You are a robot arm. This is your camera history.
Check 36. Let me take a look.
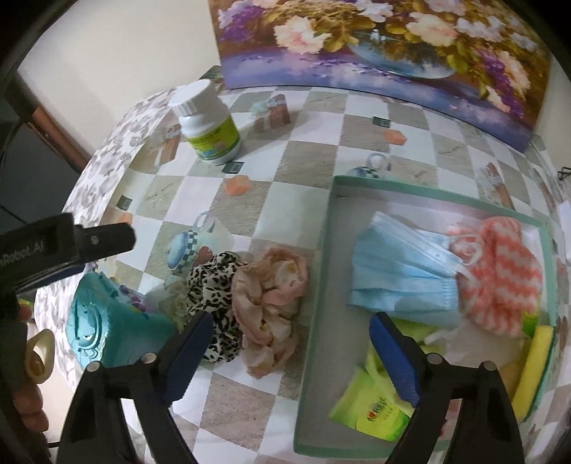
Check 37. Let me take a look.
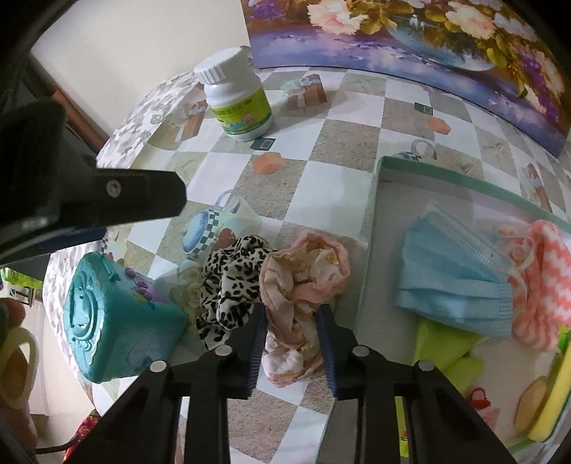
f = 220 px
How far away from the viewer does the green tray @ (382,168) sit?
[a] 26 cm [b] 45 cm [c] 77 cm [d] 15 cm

d

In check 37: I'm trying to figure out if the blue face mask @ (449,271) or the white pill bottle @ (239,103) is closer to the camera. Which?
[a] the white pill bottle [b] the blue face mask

b

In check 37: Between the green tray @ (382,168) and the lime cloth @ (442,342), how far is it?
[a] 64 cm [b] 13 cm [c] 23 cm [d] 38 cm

b

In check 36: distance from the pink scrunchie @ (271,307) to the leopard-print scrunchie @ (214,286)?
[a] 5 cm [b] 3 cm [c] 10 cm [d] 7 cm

a

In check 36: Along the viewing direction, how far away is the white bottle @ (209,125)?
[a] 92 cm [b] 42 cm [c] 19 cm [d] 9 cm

c

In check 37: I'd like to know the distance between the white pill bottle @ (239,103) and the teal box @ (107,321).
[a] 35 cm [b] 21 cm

b

